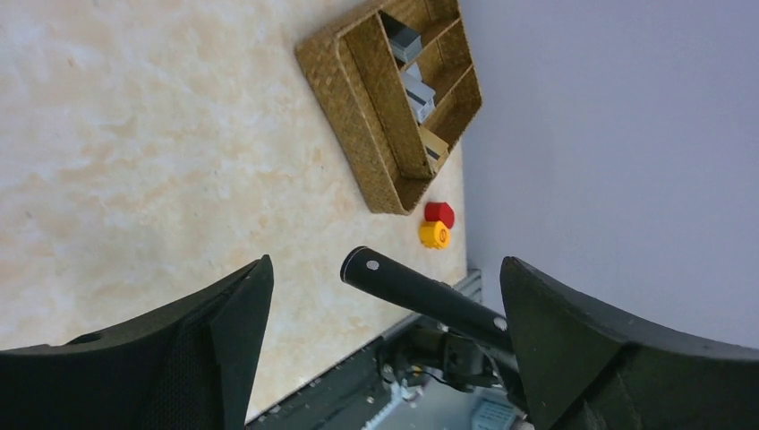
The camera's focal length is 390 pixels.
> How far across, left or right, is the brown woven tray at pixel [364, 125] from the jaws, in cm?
Roughly 2.6 centimetres left for the brown woven tray at pixel [364, 125].
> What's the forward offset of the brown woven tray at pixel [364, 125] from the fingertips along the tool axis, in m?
Roughly 0.299 metres ahead of the tips.
